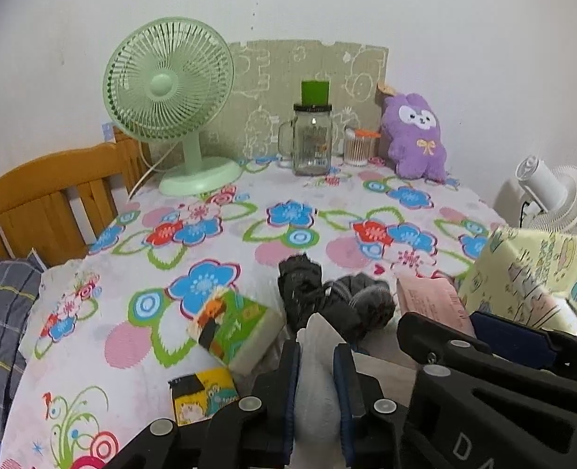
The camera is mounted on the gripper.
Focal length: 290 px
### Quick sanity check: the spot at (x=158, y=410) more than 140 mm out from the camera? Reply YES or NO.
YES

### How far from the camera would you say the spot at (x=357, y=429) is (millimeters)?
60 mm

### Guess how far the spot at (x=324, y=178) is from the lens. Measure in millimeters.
548 mm

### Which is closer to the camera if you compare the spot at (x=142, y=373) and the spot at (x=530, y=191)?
the spot at (x=142, y=373)

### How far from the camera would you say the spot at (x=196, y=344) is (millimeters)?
236 mm

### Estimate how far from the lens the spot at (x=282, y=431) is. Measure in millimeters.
63 mm

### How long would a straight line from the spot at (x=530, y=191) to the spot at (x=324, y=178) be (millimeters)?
579 mm

